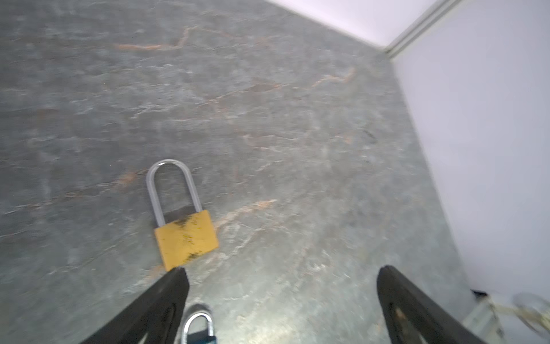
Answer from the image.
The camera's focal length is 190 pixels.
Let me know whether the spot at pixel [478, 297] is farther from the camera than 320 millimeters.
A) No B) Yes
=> B
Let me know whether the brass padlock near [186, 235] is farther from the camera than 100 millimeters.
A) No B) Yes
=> B
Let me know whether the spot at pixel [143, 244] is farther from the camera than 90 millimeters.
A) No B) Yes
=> B
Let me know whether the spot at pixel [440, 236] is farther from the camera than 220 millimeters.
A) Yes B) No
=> A
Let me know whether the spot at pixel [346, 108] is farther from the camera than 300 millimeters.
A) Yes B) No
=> A
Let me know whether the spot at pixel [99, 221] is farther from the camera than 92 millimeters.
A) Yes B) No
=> A
